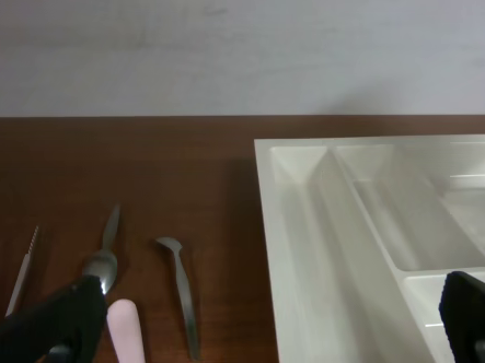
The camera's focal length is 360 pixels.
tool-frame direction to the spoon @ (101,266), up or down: down
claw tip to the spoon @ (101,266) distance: 265 millimeters
